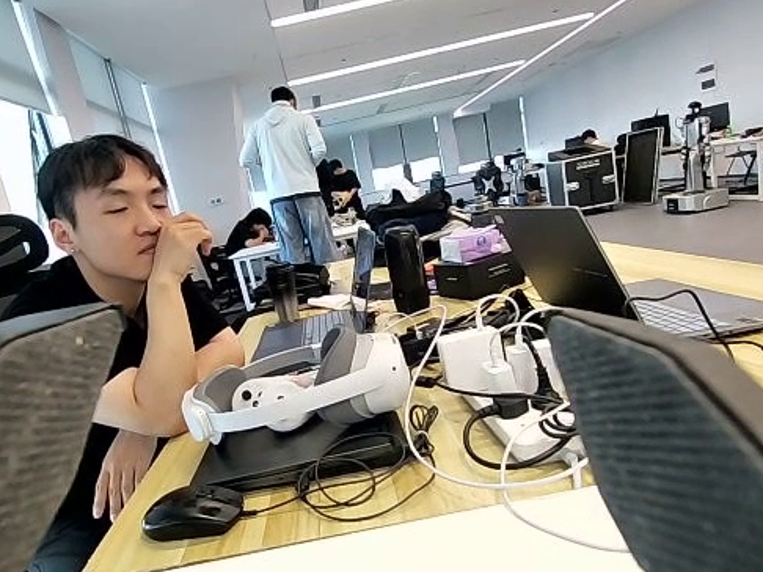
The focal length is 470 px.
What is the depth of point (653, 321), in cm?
76.0
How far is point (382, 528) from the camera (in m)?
0.427
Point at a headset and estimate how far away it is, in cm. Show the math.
Position in the image: (360, 384)
Opposite edges: (189, 427), (402, 356)
Apparent size = √((402 − 189)² + (427 − 356)²) = 225 px
True size ≈ 27.3 cm
Distance from the camera = focal length × true size / apparent size = 470 × 27.3 / 225 = 57.0 cm
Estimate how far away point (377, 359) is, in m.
0.575
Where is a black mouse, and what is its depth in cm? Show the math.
Position in the image: (189, 513)
Opposite edges: (146, 513), (240, 513)
Apparent size = 240 − 146 = 94 px
True size ≈ 10.1 cm
Distance from the camera = focal length × true size / apparent size = 470 × 10.1 / 94 = 50.5 cm
